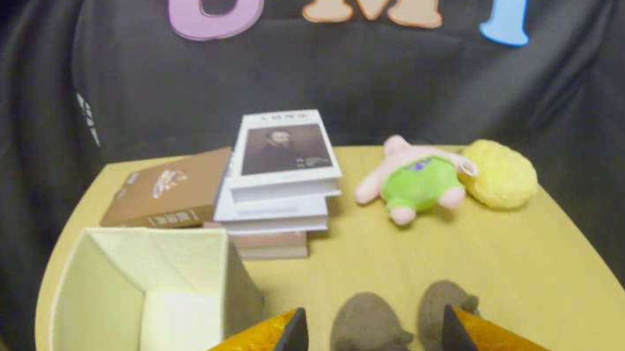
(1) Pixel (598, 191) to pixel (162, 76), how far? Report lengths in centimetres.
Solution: 148.2 cm.
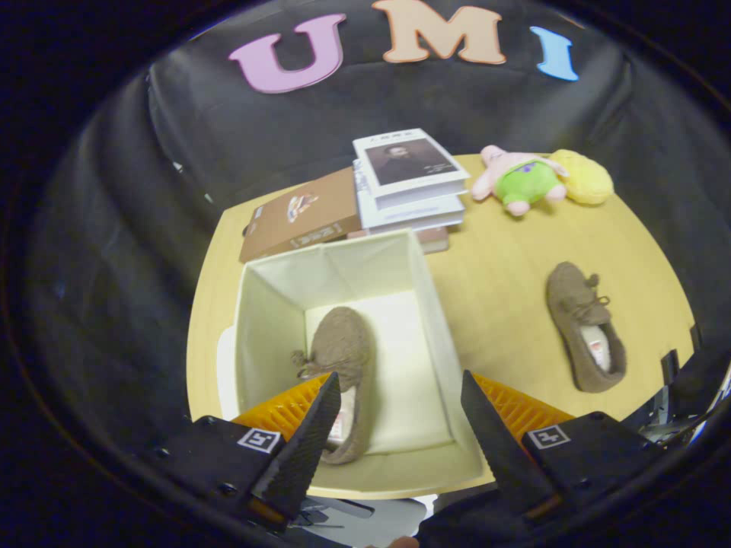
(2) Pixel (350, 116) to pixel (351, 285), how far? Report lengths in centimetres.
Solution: 59.3 cm.
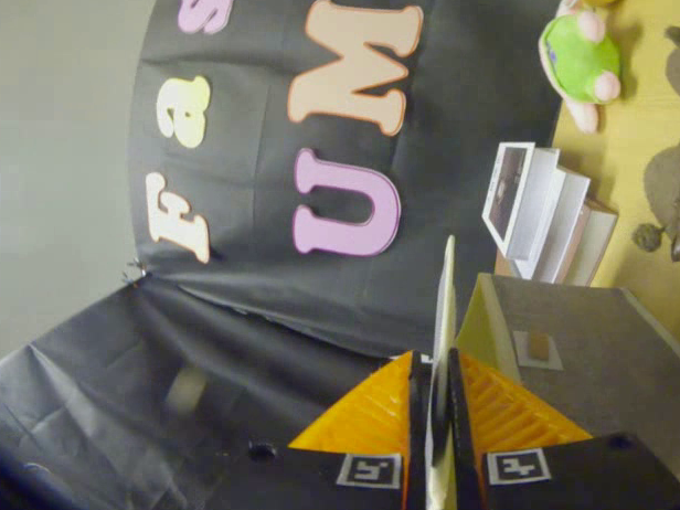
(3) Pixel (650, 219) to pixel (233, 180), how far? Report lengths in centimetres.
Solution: 103.6 cm.
